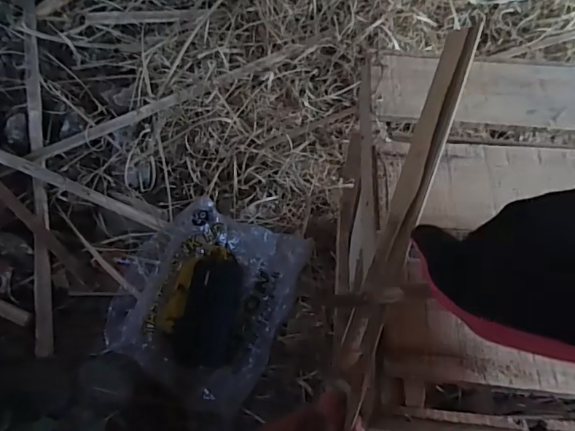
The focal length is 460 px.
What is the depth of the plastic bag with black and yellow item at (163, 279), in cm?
71.9
